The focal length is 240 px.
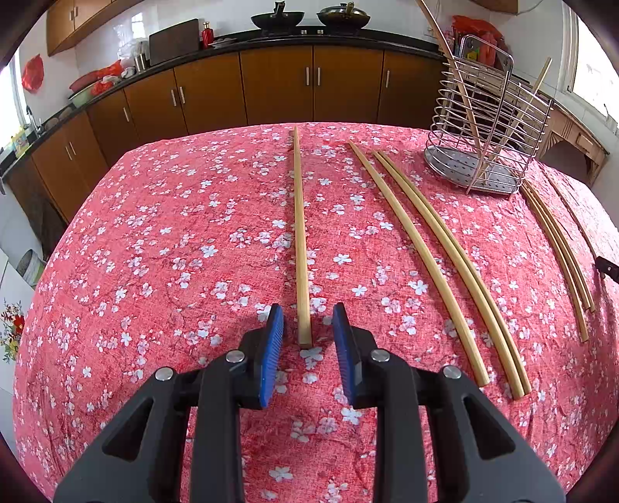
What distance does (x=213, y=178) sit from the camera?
214 mm

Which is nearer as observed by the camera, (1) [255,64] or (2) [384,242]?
(2) [384,242]

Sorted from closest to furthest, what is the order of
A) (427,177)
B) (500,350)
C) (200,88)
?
(500,350), (427,177), (200,88)

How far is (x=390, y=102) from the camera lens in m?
1.11

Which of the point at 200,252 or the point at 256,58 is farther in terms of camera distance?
the point at 256,58

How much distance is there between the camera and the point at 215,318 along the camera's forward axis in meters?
0.13

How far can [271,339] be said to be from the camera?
0.281ft

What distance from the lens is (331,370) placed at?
108 millimetres

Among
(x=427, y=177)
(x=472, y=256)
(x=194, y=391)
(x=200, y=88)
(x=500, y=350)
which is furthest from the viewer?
(x=200, y=88)

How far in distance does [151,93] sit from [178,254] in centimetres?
141.6

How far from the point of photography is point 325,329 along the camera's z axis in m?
0.12

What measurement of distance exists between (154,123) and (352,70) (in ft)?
3.85

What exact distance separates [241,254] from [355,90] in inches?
50.88

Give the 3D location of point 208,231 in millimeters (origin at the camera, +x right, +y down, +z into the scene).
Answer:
(-75, -15, 169)

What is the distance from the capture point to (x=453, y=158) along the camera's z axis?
228mm

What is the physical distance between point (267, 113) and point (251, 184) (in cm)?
118.5

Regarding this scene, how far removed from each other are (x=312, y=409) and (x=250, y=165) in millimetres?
217

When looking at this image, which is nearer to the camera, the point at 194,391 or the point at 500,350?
the point at 194,391

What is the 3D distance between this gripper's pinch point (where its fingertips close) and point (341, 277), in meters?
0.03

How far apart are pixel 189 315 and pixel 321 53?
128.9cm

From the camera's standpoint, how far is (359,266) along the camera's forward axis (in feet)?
0.49

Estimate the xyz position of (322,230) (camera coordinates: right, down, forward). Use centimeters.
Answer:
(0.9, -1.5, 16.7)

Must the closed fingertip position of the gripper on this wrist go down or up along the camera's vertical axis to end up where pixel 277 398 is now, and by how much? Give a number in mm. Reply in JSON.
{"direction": "down", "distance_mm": 36}

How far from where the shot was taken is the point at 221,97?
1.03m

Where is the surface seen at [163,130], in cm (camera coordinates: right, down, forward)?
(-88.1, -73.3, 111.0)

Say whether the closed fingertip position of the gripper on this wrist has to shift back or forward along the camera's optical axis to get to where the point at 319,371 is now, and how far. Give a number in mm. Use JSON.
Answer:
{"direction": "back", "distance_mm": 22}

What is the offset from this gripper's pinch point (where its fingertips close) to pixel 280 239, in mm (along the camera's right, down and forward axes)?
(-19, -43, 33)
